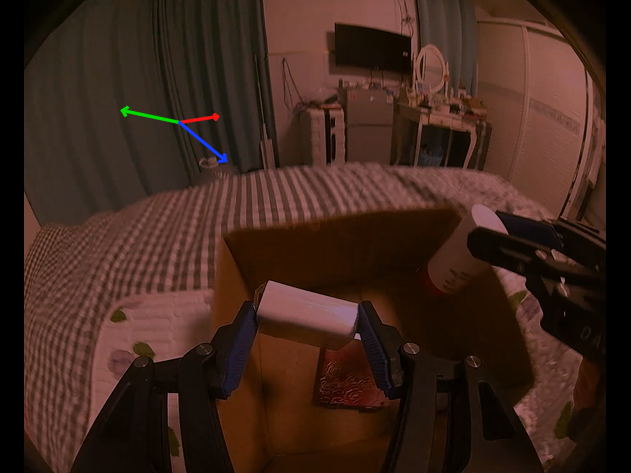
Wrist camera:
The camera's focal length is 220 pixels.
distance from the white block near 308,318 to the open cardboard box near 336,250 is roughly 4.1 in
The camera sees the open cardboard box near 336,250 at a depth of 7.8 in.
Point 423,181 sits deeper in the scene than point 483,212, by 10.1 in.
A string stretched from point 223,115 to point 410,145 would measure 66.3 in.
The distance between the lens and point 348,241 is 7.5 in.
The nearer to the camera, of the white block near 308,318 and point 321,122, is the white block near 308,318.
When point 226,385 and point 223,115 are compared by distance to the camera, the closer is point 226,385.
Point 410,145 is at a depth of 67.0 in.
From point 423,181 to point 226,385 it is 18.7 in.
